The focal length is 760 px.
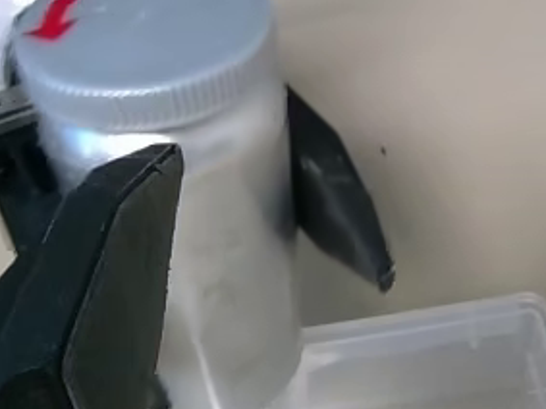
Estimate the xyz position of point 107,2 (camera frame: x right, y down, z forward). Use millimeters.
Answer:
(-35, -43, 161)

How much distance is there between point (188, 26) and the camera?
151 mm

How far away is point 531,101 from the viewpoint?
1.155 feet

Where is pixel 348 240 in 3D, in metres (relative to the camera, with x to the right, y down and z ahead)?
(0.017, 0.008, 0.175)

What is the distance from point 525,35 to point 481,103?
62 mm

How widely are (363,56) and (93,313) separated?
0.338 metres

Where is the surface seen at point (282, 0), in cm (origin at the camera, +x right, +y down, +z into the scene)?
(0.6, -12.5, 45.9)

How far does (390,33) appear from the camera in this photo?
41.4 cm

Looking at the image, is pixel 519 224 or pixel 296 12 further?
pixel 296 12

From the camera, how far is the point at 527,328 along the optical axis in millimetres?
248

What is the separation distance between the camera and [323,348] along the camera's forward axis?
25.3cm

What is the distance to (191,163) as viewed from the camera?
0.151 metres

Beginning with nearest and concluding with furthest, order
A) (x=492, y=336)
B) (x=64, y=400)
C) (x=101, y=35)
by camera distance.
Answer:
(x=64, y=400) → (x=101, y=35) → (x=492, y=336)

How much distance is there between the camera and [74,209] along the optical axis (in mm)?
99

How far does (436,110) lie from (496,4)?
0.100m

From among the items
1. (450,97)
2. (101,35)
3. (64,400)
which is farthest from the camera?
(450,97)

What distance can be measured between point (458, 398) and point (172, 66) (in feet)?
0.546

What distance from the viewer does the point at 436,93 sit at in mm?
370

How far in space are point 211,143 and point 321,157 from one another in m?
0.036

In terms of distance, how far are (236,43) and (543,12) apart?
30.8 centimetres

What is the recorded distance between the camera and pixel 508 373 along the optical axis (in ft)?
0.833

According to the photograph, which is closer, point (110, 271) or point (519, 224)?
point (110, 271)
